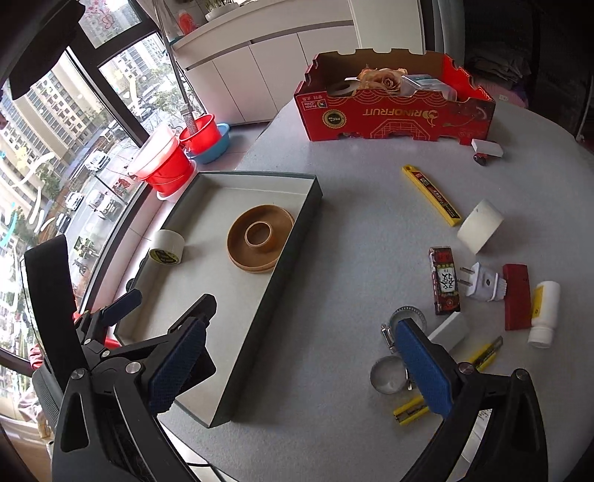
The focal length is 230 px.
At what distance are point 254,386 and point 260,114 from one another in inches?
59.34

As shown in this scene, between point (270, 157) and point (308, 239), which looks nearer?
point (308, 239)

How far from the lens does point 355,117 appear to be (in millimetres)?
273

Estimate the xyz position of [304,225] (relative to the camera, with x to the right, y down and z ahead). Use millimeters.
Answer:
(6, -30, 243)

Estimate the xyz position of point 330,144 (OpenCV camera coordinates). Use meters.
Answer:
(0.047, -0.168, 0.320)

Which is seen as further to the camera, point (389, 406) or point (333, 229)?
point (333, 229)

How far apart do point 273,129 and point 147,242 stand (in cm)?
124.0

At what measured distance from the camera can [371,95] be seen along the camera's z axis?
0.233 m

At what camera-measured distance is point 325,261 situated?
9.25 inches

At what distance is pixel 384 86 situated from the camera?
0.300 meters

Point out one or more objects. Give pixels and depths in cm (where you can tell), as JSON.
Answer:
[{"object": "table", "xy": [349, 260], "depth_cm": 22.9}, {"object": "bottle", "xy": [544, 313]}, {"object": "white roll", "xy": [480, 225], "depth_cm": 15.7}, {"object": "yellow blade case", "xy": [431, 195], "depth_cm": 22.4}, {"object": "plug", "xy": [482, 284], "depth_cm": 15.9}, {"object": "utility knife", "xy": [486, 354]}]

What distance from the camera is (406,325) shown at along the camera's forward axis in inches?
3.85

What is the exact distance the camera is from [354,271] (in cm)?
22.2

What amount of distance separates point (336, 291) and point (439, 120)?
10.72 inches

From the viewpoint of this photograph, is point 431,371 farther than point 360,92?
No

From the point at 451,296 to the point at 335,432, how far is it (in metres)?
0.162

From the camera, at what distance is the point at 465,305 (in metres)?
0.172

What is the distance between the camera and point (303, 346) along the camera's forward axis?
20.2 centimetres
